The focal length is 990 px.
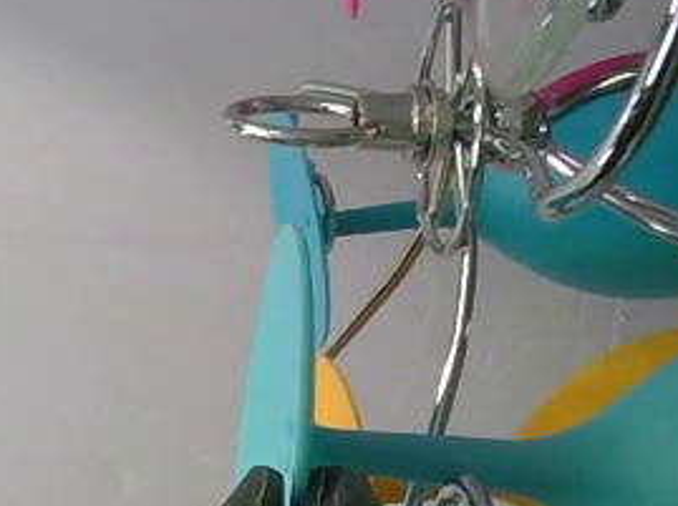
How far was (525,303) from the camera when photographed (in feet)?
1.875

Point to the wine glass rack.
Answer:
(454, 139)

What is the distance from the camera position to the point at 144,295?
0.547 metres

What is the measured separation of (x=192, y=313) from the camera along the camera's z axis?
0.549m

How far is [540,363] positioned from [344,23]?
22.6cm

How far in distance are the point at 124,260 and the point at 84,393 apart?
7.6 cm

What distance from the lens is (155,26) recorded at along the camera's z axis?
22.57 inches

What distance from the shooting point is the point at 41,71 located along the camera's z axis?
0.560m

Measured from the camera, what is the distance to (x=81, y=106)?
56.0 centimetres

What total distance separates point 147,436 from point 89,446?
0.031 meters

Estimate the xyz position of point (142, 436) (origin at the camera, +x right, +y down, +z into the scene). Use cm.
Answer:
(-10.7, 10.1, 53.5)

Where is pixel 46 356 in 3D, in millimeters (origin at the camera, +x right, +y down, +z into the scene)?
(-158, 56, 536)

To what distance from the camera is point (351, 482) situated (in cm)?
13.1

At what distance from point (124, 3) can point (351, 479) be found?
0.486 metres

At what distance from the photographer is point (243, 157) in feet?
1.862
